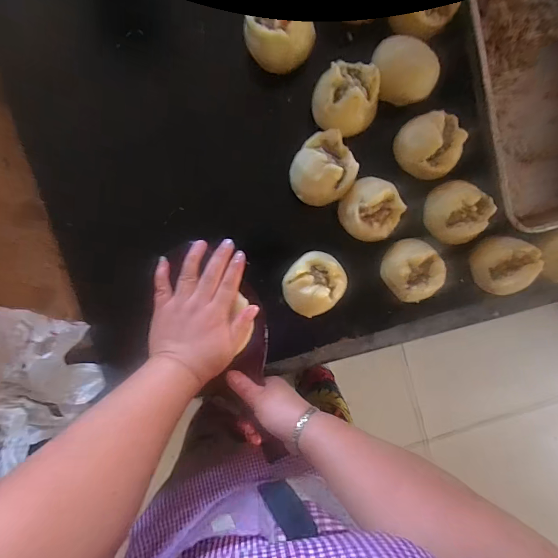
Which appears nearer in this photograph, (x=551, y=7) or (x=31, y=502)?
(x=31, y=502)

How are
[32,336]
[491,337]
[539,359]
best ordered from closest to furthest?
1. [32,336]
2. [539,359]
3. [491,337]

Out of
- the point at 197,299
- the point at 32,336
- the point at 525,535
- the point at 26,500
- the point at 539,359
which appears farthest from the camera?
the point at 539,359

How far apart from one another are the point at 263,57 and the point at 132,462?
43.6 cm

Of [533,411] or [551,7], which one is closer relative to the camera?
[551,7]

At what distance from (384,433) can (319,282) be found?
1090mm

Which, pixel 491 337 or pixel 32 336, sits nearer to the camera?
pixel 32 336

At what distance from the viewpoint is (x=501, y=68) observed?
0.449 meters

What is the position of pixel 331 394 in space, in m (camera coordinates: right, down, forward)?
(0.126, 0.280, 0.845)

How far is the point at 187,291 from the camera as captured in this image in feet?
1.334

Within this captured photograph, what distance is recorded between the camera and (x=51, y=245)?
457mm

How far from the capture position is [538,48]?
452 mm

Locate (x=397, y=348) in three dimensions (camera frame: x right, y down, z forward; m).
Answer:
(0.423, 0.248, 1.245)

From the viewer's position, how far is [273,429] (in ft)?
1.375

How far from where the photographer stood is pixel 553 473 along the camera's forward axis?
5.061ft

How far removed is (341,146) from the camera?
417mm

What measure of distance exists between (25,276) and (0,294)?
0.037 metres

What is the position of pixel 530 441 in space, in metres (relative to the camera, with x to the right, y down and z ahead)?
(1.158, 0.750, 1.610)

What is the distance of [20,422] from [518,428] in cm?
196.4

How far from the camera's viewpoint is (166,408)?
346 mm

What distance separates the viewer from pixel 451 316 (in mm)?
500

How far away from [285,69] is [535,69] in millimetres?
332

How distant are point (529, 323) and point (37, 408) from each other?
171.3 centimetres
